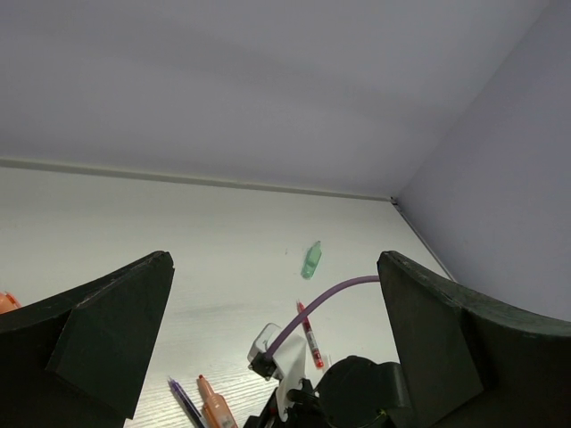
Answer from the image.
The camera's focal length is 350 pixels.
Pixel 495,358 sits seven centimetres from the camera.
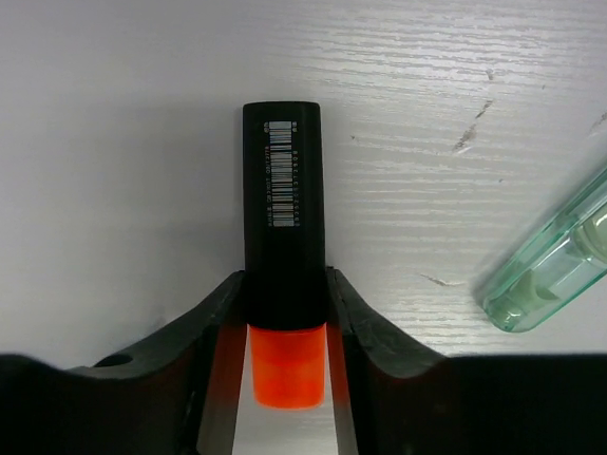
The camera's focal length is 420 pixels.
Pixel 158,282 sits fifteen centimetres from the camera.
